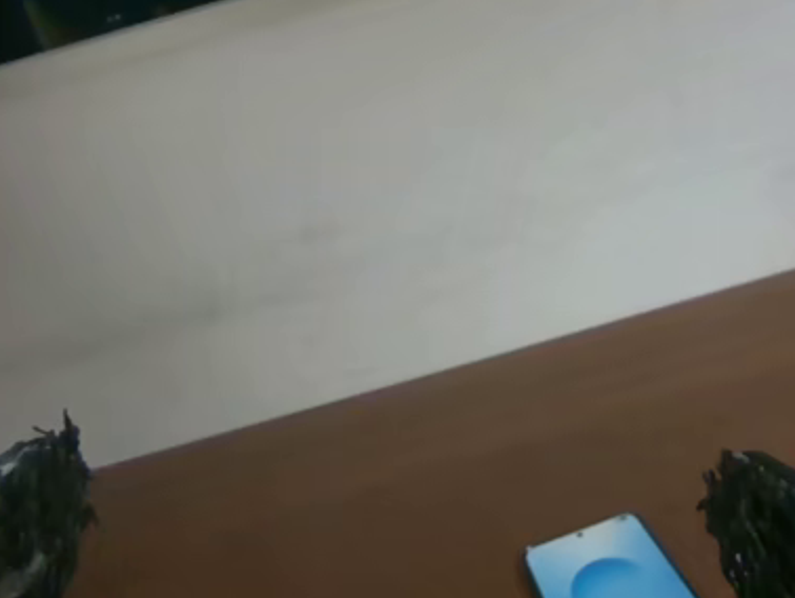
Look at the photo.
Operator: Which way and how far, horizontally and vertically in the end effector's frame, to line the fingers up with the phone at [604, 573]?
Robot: 4.3 inches to the right, then 10.5 inches down
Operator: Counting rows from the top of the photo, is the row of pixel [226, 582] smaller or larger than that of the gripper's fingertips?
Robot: larger
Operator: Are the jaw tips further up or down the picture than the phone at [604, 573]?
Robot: up
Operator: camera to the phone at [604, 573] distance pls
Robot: approximately 15.2 inches
